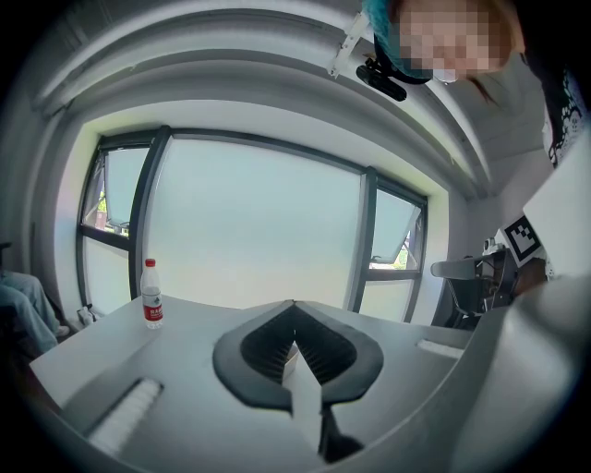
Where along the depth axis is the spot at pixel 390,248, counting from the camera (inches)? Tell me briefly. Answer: Approximately 55.4 inches.
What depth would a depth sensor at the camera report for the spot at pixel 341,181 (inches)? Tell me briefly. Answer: Roughly 41.9 inches.
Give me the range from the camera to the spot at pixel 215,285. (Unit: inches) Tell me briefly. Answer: Looks like 33.3 inches.
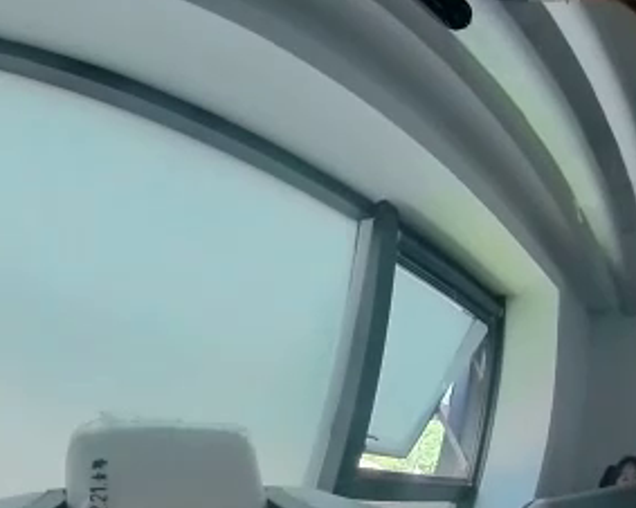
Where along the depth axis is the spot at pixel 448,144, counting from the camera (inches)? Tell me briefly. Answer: Approximately 42.1 inches.
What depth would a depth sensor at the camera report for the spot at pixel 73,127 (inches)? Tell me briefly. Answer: Roughly 28.2 inches.
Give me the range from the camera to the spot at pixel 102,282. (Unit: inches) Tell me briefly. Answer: Looks like 26.5 inches.
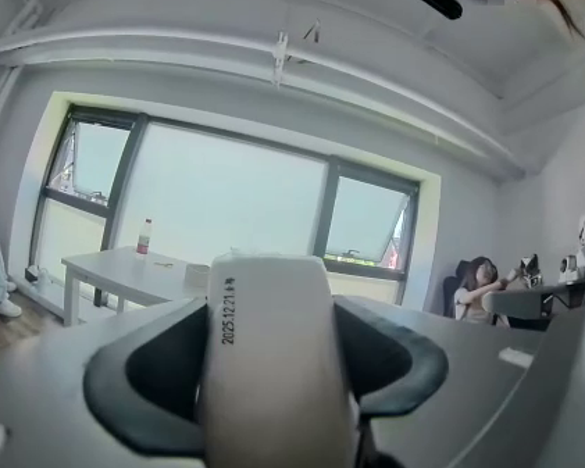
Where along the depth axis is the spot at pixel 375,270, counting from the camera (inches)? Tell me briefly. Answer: Approximately 70.8 inches.
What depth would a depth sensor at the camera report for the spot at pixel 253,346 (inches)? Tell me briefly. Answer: Roughly 3.6 inches.
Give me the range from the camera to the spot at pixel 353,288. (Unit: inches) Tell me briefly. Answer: Looks like 71.8 inches.
